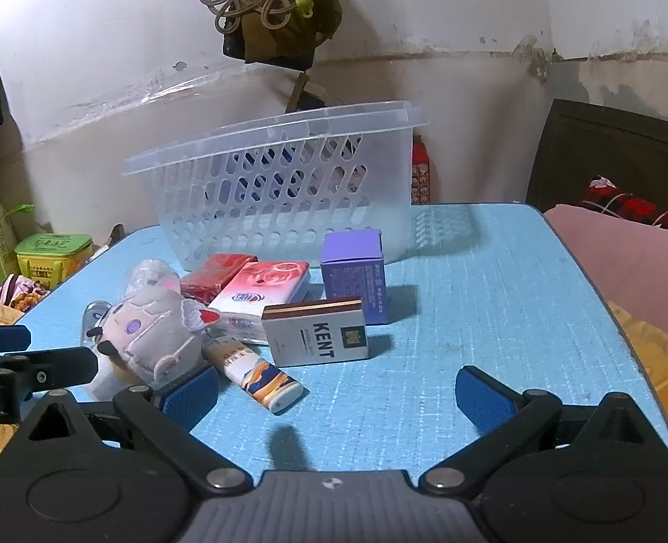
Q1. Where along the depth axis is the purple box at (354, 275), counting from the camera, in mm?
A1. 219 millimetres

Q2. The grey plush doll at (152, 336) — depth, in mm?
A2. 180 millimetres

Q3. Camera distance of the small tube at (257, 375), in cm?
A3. 19 centimetres

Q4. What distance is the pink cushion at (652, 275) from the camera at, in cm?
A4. 49 centimetres

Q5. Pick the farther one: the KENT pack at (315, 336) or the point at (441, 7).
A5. the point at (441, 7)

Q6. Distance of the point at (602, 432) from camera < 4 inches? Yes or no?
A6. yes

